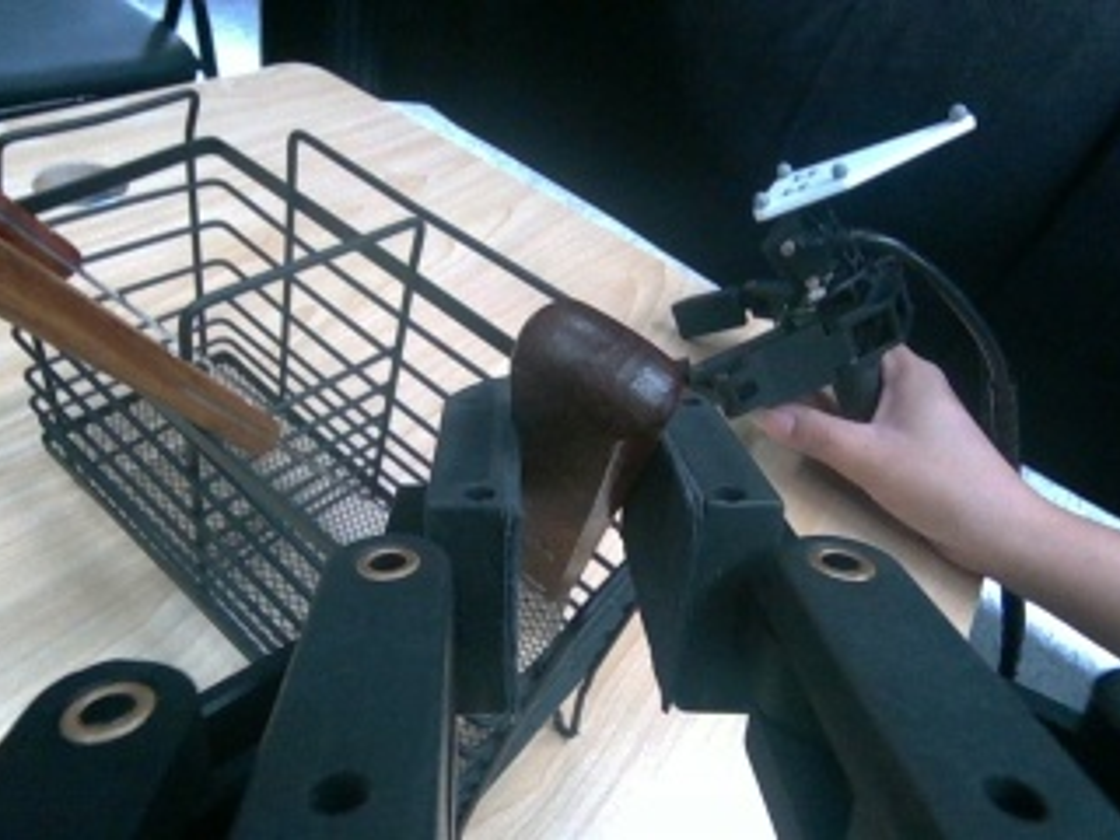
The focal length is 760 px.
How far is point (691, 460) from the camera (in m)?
0.085
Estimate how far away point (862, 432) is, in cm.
35.7
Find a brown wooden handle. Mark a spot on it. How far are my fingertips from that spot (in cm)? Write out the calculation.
Where the fingertips would meet: pixel (565, 471), depth ~ 11.4 cm
Brown wooden handle: pixel (596, 383), depth ~ 8.5 cm
Ahead = object depth - fingertip depth = 8.5 - 11.4 = -2.9 cm
Right of the fingertips ~ 0.1 cm
Down from the fingertips ~ -1.2 cm
Total distance = sqrt(ahead**2 + right**2 + down**2) = sqrt((-2.9)**2 + 0.1**2 + (-1.2)**2) = 3.1 cm
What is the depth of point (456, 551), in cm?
7.8
